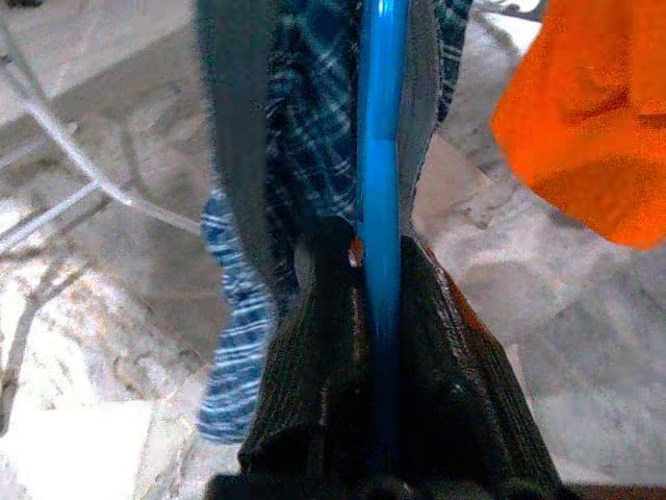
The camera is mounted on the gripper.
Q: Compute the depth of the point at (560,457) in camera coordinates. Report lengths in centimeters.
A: 63.0 centimeters, roughly.
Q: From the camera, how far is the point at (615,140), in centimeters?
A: The camera is 58.0 centimeters from the point at (615,140).
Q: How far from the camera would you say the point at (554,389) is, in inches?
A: Estimated at 27.0 inches.
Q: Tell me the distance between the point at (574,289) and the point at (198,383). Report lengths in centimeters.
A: Close to 69.9 centimeters.
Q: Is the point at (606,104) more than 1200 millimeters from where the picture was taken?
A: No.
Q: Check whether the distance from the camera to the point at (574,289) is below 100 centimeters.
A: Yes.
